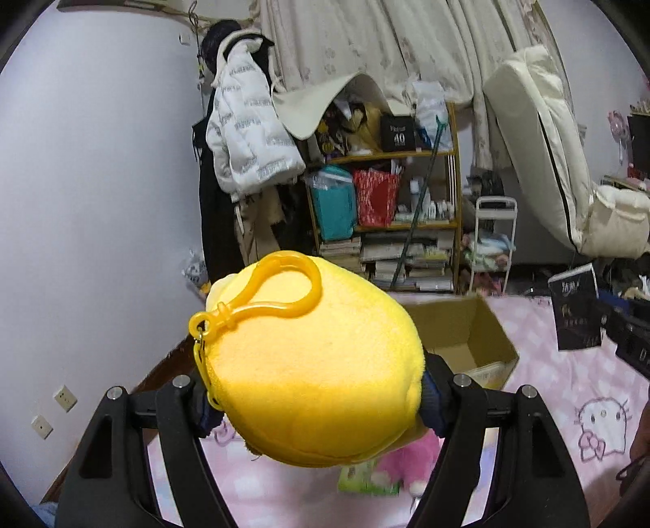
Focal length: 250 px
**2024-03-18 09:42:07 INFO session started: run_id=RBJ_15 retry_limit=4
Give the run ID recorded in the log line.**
The run ID is RBJ_15.

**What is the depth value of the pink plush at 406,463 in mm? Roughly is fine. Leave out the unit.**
187

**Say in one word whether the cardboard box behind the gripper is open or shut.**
Open

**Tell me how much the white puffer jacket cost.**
The photo can't show what the jacket cost.

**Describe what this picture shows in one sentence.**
A black gripper holds a round yellow plush with a plastic clip in a cluttered room, above a pink surface with a cartoon cat print, with shelves and hanging jackets behind.

